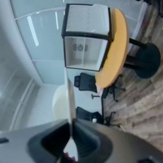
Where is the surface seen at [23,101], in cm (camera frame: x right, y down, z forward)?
(-180.4, 63.8, 169.7)

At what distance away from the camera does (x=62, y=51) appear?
1.39 metres

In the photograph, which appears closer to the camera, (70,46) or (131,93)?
(70,46)

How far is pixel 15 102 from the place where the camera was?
1.77 metres

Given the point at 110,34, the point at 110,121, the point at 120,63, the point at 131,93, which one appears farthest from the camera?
the point at 110,121

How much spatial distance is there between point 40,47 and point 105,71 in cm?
141.5

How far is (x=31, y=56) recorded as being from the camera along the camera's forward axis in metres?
1.49

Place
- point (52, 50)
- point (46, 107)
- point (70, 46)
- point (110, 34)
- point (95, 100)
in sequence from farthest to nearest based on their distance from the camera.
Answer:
1. point (95, 100)
2. point (46, 107)
3. point (52, 50)
4. point (70, 46)
5. point (110, 34)

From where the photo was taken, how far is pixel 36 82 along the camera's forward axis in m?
2.39

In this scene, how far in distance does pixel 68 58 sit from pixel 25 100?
81.97 inches

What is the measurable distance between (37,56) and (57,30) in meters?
0.83

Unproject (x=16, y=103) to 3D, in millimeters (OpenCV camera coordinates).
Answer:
(-2336, 785, 1827)

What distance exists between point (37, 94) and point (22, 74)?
991 millimetres

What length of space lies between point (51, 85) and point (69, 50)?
2.07 metres

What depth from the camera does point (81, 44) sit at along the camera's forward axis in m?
0.82

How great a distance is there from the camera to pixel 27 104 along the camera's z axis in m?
2.03

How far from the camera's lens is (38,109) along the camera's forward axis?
1993mm

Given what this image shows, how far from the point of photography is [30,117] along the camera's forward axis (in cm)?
179.6

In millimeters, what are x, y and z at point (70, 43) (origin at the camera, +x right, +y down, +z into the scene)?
(-123, -476, 818)

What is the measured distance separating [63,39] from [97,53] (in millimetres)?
476

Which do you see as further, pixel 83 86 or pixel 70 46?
pixel 83 86

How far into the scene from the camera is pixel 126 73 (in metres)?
1.39

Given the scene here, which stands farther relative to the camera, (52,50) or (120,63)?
(52,50)
